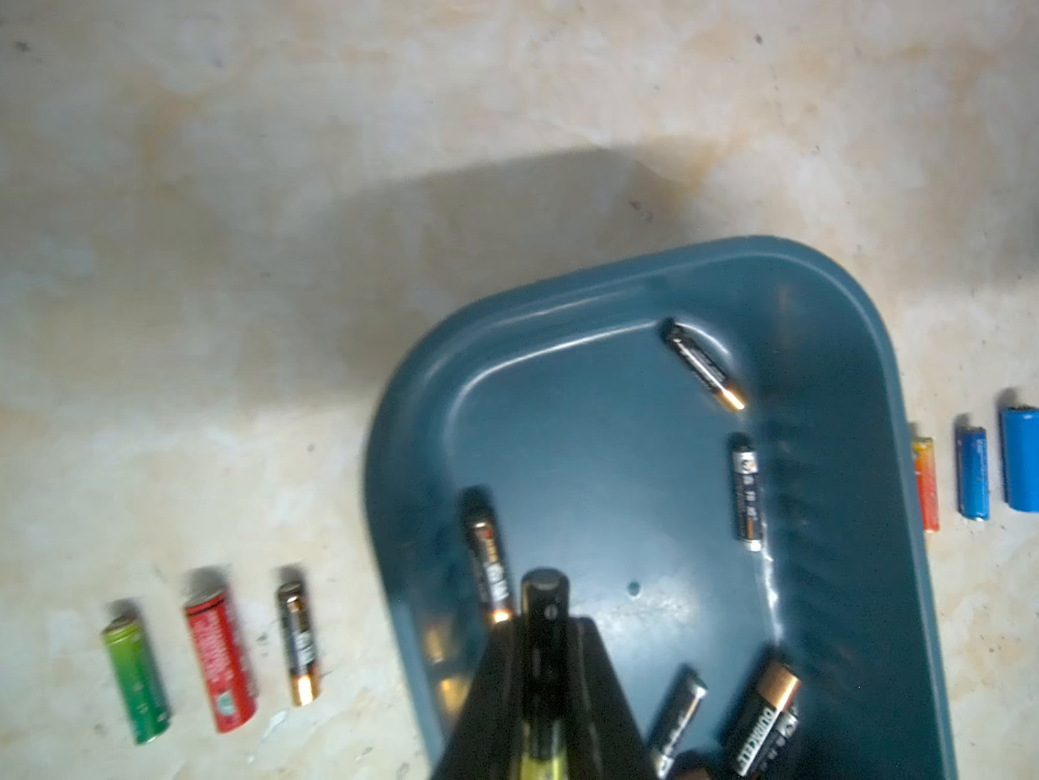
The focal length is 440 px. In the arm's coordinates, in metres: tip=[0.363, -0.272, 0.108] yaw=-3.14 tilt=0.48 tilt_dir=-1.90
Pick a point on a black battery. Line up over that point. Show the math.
Black battery: pixel (543, 597)
Where the gripper would land: (555, 638)
Gap right in the picture ≈ -0.004 m
Gap up in the picture ≈ 0.013 m
Picture right, in the arm's axes = (cos(yaw), sin(yaw)) = (cos(-3.14), sin(-3.14)) = (-1.000, -0.002)
Picture up, in the arm's axes = (-sin(yaw), cos(yaw)) = (0.002, -1.000)
Move = gap right × picture right + gap up × picture up = -0.004 × (-1.000, -0.002) + 0.013 × (0.002, -1.000) = (0.004, -0.013) m
New position = tip + move = (0.363, -0.272) + (0.004, -0.013) = (0.367, -0.285) m
Length of the move = √(0.004² + (-0.013)²) = 0.014 m
Lined up to begin with (within 0.02 m)? 0.014 < 0.02, so yes
